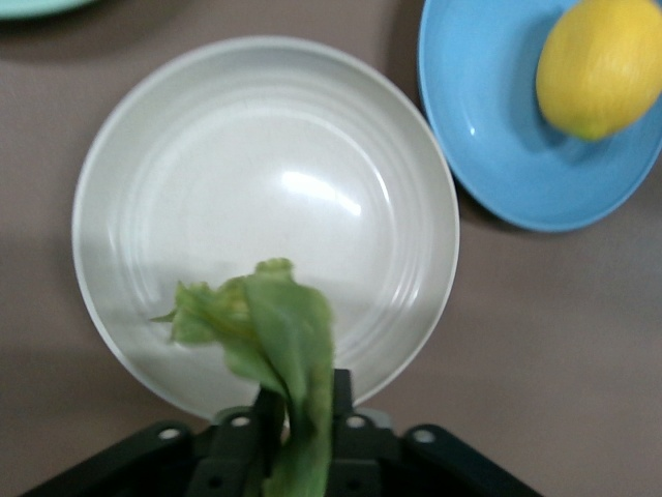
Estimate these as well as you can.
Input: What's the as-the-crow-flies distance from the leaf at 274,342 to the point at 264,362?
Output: 10 millimeters
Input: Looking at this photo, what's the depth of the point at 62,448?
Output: 205 millimeters
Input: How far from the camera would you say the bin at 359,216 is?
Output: not in frame
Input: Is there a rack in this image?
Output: no
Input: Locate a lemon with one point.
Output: 600,66
